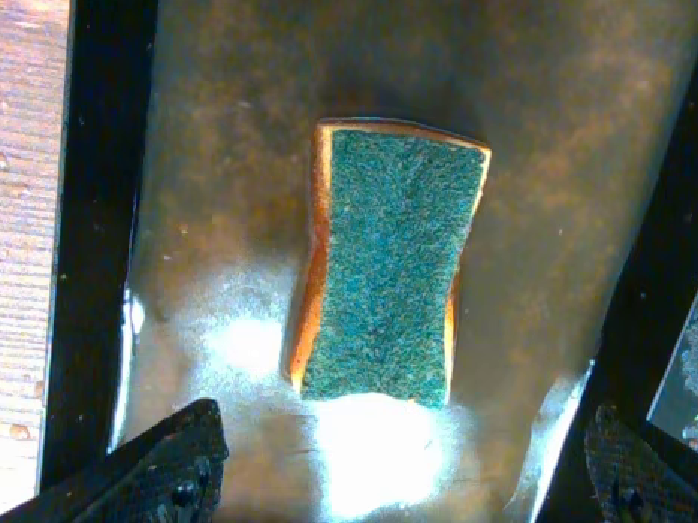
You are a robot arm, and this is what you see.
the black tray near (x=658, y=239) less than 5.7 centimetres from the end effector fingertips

No.

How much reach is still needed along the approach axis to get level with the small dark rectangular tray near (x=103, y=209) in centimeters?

6.9 centimetres.

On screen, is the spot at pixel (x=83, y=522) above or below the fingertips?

Below.

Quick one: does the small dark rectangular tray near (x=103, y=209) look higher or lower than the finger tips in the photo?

Higher.

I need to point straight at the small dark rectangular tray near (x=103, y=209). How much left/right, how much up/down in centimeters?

Left 9.3 centimetres and up 1.9 centimetres.

